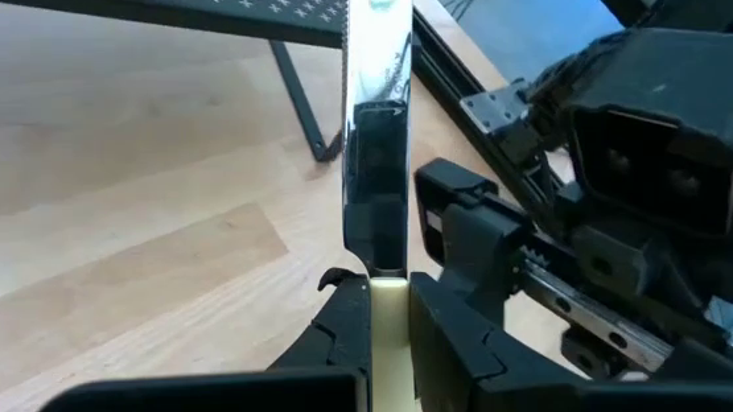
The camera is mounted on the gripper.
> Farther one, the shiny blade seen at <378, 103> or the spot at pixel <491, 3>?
spot at pixel <491, 3>
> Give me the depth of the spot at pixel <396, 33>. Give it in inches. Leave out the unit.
3.7
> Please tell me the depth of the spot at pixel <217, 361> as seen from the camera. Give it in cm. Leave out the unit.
25.2
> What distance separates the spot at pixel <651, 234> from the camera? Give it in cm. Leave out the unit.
13.4
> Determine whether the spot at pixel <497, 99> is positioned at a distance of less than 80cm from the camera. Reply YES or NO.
YES
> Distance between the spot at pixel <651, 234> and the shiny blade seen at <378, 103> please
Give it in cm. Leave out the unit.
9.9
